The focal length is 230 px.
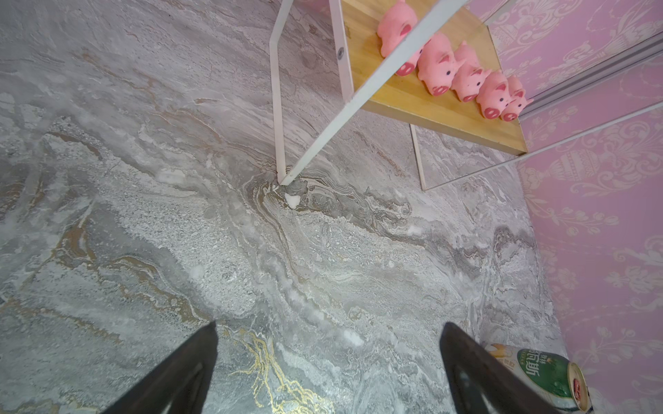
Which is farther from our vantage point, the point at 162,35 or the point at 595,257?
the point at 595,257

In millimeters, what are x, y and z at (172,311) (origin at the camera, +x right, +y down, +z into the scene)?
(-140, 91, 208)

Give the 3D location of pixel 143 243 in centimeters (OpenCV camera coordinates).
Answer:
(-16.7, 3.4, 20.9)

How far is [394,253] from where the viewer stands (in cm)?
36.5

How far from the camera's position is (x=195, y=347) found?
0.08m

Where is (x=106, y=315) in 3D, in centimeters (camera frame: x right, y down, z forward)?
(-17.8, 8.5, 18.6)

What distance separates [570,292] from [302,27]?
35.33 inches

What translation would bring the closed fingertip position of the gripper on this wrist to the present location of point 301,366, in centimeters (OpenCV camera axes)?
(-3.0, 11.6, 15.8)

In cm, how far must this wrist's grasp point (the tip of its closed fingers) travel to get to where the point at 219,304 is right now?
17.6

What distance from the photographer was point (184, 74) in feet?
0.87

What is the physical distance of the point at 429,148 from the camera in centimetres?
48.8

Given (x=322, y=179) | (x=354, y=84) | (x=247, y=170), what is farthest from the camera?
(x=322, y=179)

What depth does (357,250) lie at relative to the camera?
32.9cm

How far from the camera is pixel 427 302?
14.77 inches

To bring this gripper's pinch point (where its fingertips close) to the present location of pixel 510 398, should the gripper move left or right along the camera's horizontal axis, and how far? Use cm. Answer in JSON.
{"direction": "right", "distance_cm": 4.8}

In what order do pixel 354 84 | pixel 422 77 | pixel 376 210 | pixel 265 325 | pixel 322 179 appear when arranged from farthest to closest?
pixel 376 210 > pixel 322 179 > pixel 265 325 > pixel 422 77 > pixel 354 84

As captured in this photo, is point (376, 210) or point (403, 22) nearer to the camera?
point (403, 22)

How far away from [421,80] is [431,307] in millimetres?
323

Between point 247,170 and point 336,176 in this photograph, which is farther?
point 336,176

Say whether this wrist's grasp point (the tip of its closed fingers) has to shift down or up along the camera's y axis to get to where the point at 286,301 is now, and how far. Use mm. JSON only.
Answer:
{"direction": "down", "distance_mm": 53}

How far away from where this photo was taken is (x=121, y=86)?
0.23 meters

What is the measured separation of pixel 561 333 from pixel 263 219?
0.81 meters

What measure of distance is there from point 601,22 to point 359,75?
2.289ft

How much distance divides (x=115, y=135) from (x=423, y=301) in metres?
0.43

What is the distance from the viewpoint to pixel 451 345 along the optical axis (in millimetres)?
88

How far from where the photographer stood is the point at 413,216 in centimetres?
40.9

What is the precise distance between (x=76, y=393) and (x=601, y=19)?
95.3cm
